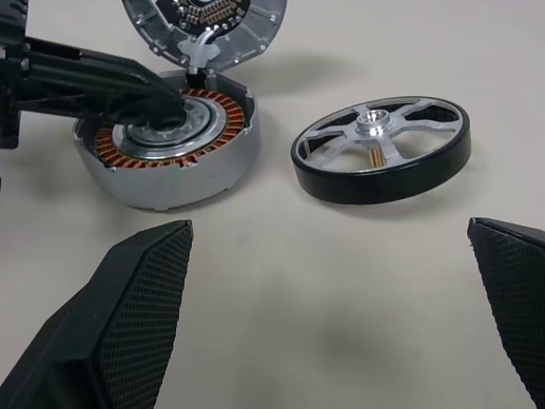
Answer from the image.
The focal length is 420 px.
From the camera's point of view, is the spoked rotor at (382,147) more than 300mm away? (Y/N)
N
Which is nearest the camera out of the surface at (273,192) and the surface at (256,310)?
The surface at (256,310)
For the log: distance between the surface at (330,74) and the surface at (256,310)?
182mm
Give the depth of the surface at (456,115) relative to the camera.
175mm
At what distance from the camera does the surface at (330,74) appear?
273mm
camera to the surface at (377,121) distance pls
184mm
